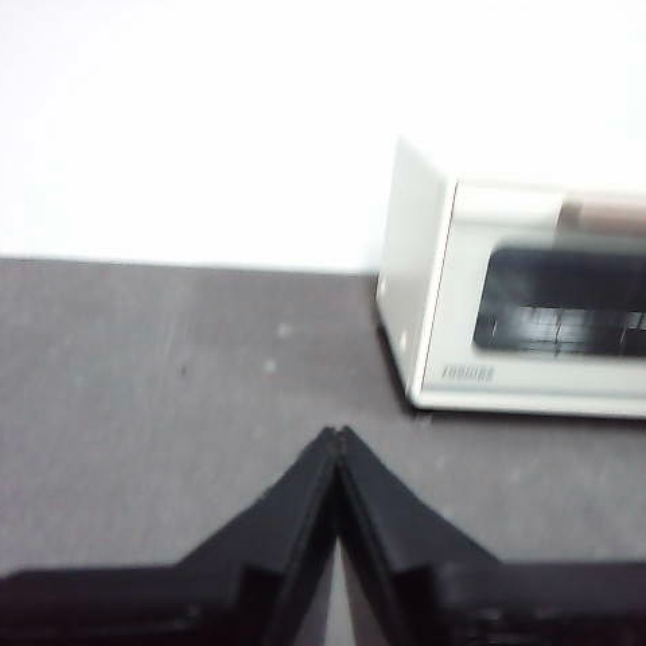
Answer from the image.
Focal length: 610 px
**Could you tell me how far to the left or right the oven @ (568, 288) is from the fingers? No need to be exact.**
right: 7 inches

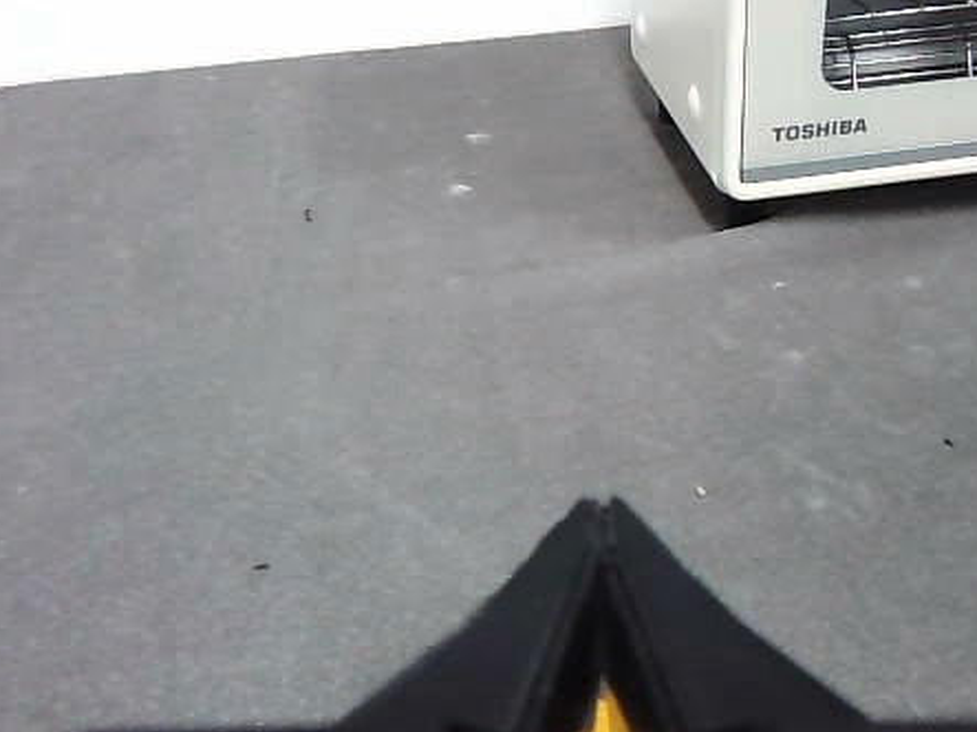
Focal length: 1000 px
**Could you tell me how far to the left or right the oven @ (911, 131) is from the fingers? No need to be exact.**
right: 5 inches

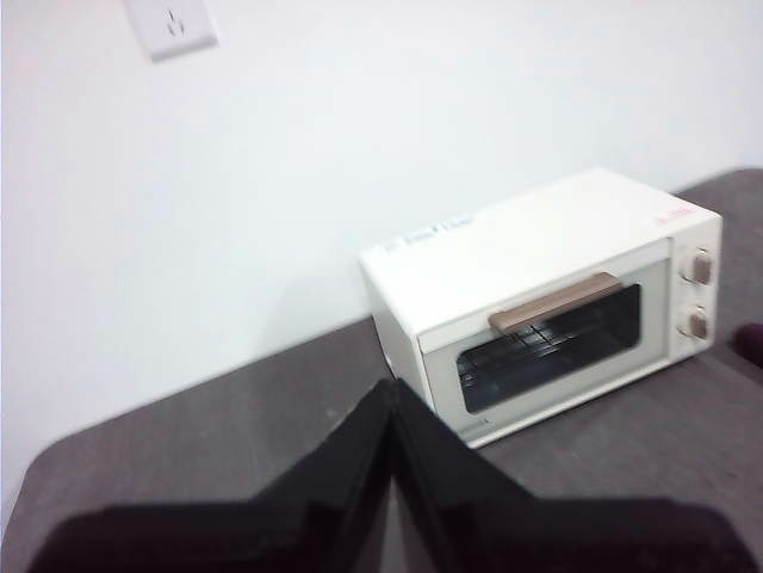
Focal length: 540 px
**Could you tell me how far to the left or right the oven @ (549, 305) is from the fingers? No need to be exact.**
right: 6 inches

